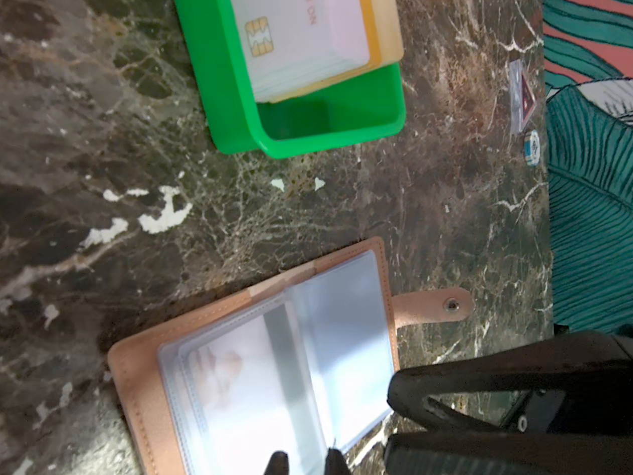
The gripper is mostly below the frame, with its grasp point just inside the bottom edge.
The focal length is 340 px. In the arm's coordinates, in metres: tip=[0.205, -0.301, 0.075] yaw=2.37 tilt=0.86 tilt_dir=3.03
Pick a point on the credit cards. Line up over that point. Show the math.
Credit cards: pixel (300, 35)
Where the gripper would land: (209, 416)
Gap right in the image ~ 0.023 m
Gap up in the image ~ 0.135 m
Image right, in the arm's axes = (cos(yaw), sin(yaw)) = (cos(2.37), sin(2.37)) = (-0.717, 0.697)
Image up, in the arm's axes = (-sin(yaw), cos(yaw)) = (-0.697, -0.717)
Move = gap right * image right + gap up * image up = 0.023 * (-0.717, 0.697) + 0.135 * (-0.697, -0.717) = (-0.111, -0.081) m
New position = tip + move = (0.205, -0.301) + (-0.111, -0.081) = (0.094, -0.382) m
Length of the move = sqrt((-0.111)**2 + (-0.081)**2) = 0.137 m
Lined up before the move (within 0.02 m)? 0.137 >= 0.02, so no
